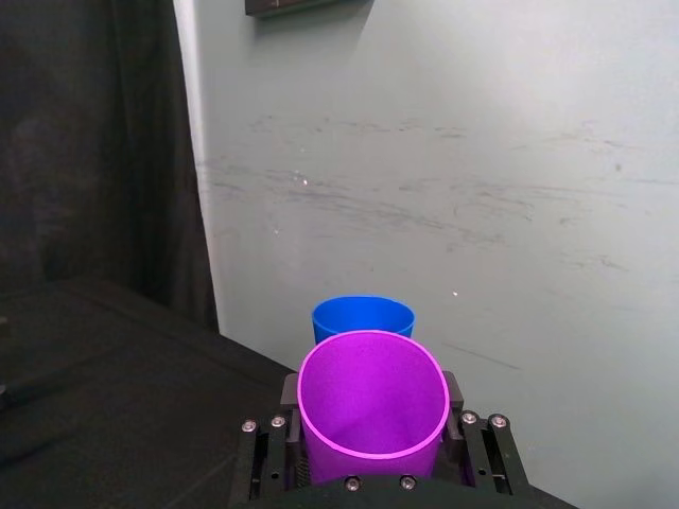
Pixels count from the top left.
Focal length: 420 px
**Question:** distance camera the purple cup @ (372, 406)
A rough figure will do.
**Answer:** approximately 17 cm

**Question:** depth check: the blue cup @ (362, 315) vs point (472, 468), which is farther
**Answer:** the blue cup @ (362, 315)

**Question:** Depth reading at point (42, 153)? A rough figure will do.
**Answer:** approximately 74 cm

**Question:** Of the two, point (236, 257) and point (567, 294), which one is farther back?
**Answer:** point (236, 257)

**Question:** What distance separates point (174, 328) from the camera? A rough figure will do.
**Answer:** approximately 62 cm

